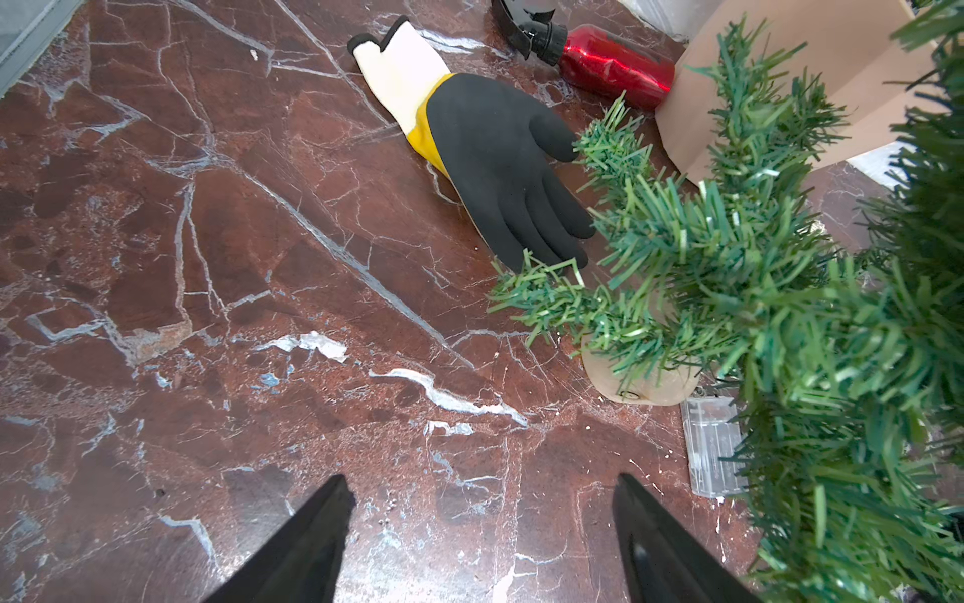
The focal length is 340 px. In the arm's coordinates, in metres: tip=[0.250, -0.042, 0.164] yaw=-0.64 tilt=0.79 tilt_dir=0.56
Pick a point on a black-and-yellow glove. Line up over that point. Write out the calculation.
Black-and-yellow glove: at (495, 156)
Going straight down, the gripper lands at: (404, 433)
Gap right in the image ≈ 0.057 m
Gap up in the image ≈ 0.196 m
Image right, in the arm's axes = (cos(yaw), sin(yaw)) = (cos(-0.64), sin(-0.64)) = (0.802, -0.597)
Image up, in the arm's axes = (-sin(yaw), cos(yaw)) = (0.597, 0.802)
Move = gap right × image right + gap up × image up = 0.057 × (0.802, -0.597) + 0.196 × (0.597, 0.802) = (0.163, 0.123) m
Target = tip + move = (0.250, -0.042) + (0.163, 0.123) = (0.413, 0.081) m
Distance to move = √(0.163² + 0.123²) = 0.204 m
Lined up already (within 0.02 m)? 0.204 ≥ 0.02, so no
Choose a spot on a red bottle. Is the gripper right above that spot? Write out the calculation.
Red bottle: at (615, 67)
Going straight down, the gripper lands at: (404, 433)
Gap right in the image ≈ 0.182 m
Gap up in the image ≈ 0.313 m
Image right, in the arm's axes = (cos(yaw), sin(yaw)) = (cos(-0.64), sin(-0.64)) = (0.802, -0.597)
Image up, in the arm's axes = (-sin(yaw), cos(yaw)) = (0.597, 0.802)
Move = gap right × image right + gap up × image up = 0.182 × (0.802, -0.597) + 0.313 × (0.597, 0.802) = (0.333, 0.142) m
Target = tip + move = (0.250, -0.042) + (0.333, 0.142) = (0.583, 0.100) m
Distance to move = √(0.333² + 0.142²) = 0.362 m
Lined up (within 0.02 m)? 0.362 ≥ 0.02, so no
